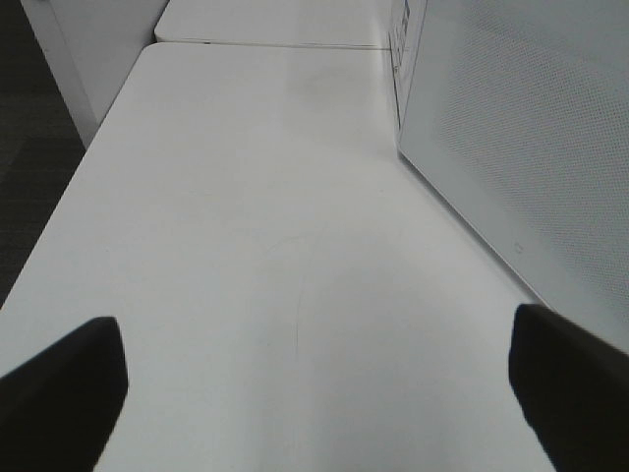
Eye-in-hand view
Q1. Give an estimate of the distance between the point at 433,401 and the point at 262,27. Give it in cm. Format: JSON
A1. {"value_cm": 58.9}

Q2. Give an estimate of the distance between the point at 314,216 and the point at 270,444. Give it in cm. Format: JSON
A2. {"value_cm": 21.3}

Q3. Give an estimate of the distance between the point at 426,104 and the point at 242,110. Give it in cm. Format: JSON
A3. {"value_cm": 23.5}

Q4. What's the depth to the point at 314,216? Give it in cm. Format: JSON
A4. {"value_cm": 47.6}

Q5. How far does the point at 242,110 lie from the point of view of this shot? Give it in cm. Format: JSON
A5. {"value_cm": 59.4}

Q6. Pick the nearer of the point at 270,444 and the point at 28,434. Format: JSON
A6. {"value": "point at 28,434"}

